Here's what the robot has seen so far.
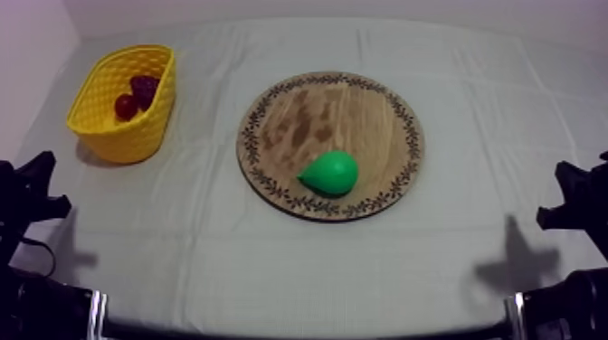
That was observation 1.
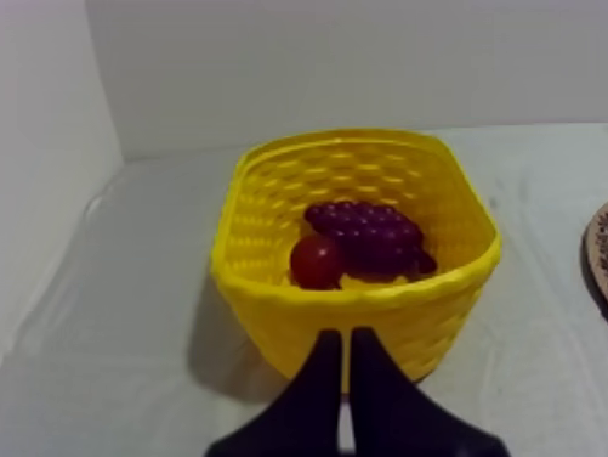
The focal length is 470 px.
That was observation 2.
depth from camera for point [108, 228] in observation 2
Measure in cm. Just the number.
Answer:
55.8
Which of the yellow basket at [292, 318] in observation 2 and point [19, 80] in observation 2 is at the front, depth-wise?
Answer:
yellow basket at [292, 318] in observation 2
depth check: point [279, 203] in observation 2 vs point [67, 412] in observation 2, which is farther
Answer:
point [279, 203] in observation 2
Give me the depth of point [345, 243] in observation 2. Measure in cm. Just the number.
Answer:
40.8
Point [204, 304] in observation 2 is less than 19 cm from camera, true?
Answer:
No.
